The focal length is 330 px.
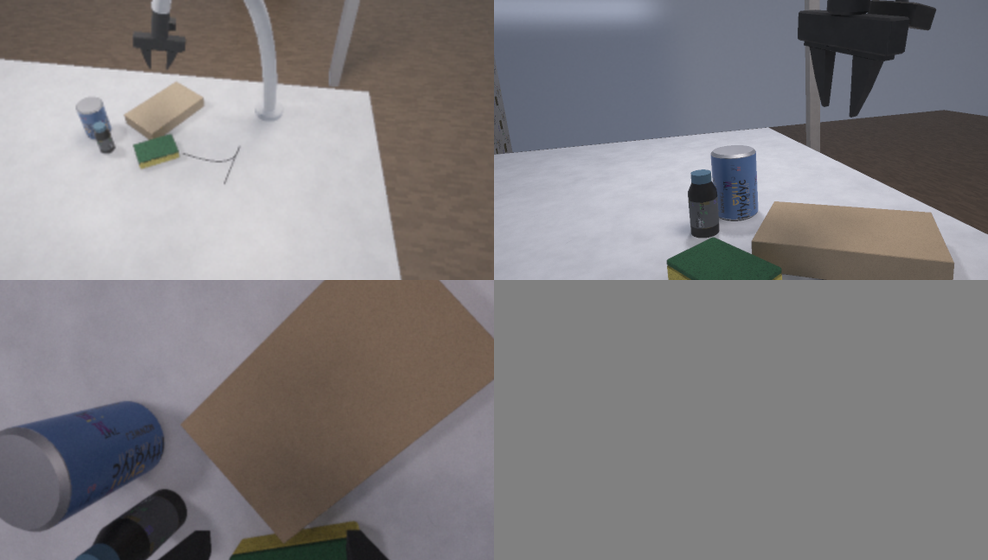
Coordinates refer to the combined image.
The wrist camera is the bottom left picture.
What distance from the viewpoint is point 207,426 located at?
0.277 meters

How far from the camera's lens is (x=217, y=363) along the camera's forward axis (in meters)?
0.305

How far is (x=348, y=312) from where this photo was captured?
0.709ft

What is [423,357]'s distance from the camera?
8.06 inches

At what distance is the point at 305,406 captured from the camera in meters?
0.243

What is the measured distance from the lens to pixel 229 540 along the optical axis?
342mm

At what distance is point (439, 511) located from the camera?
26.1cm

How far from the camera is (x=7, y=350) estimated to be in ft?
1.276

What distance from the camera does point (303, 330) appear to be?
231 mm

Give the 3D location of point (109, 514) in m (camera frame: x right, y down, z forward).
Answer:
(-0.137, 0.095, 0.388)
